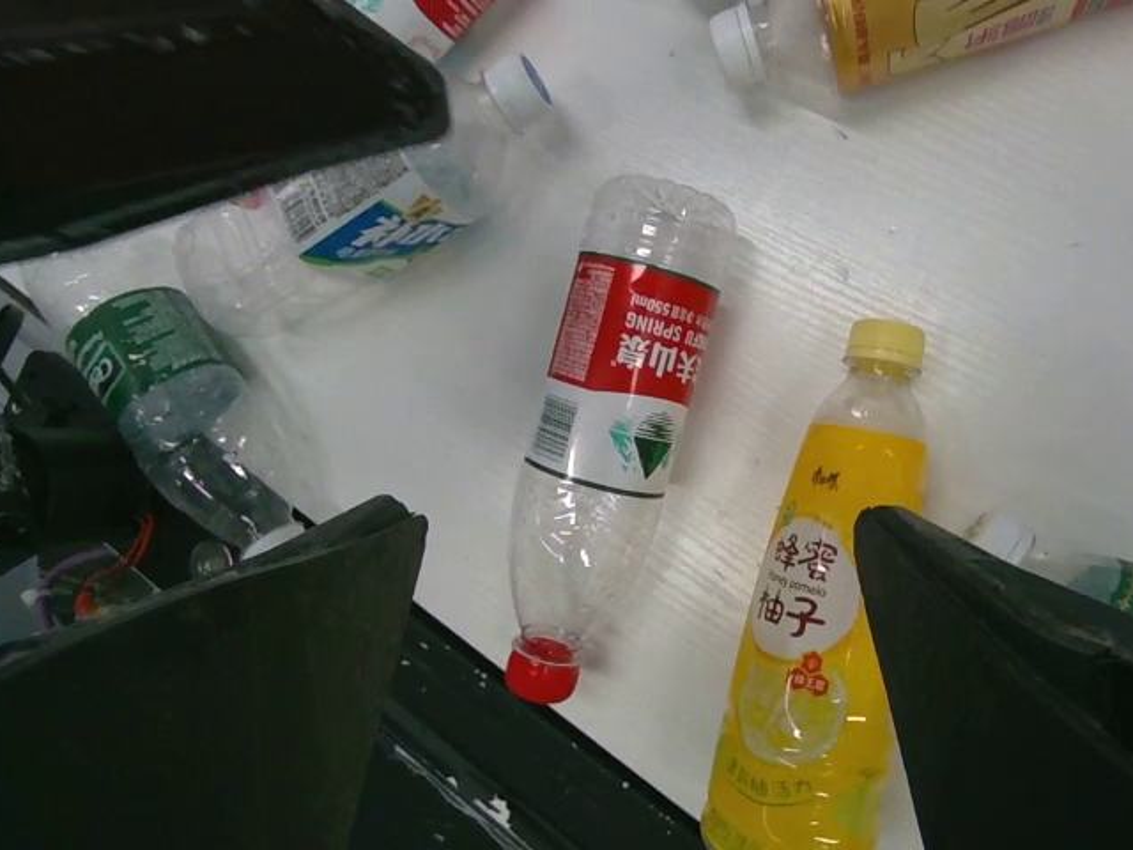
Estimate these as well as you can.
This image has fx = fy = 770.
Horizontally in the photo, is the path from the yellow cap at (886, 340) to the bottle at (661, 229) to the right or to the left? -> left
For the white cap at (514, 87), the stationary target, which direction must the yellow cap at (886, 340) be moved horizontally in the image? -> left
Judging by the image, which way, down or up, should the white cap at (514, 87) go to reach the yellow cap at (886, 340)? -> down
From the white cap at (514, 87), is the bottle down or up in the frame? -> down
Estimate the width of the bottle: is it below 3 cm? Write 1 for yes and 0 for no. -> 0
